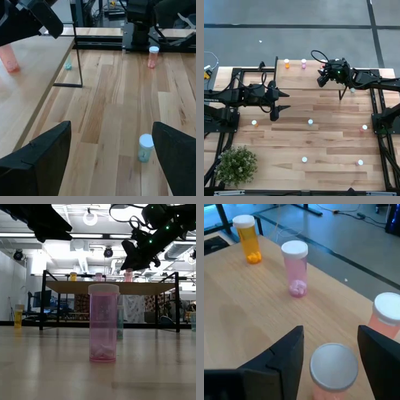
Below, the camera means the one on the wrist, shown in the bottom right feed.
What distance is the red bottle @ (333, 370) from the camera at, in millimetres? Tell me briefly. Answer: The range from the camera to the red bottle @ (333, 370) is 91 millimetres.
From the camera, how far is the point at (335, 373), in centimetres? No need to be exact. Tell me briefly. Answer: The depth of the point at (335, 373) is 9 centimetres.
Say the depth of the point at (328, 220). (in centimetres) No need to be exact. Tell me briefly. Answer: The z-distance from the camera to the point at (328, 220) is 267 centimetres.
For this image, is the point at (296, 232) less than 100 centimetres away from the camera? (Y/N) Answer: N
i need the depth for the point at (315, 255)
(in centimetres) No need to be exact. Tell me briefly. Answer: The point at (315, 255) is at a depth of 203 centimetres.
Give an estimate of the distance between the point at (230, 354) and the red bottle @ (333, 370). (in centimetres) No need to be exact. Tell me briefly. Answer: The distance of the point at (230, 354) from the red bottle @ (333, 370) is about 11 centimetres.
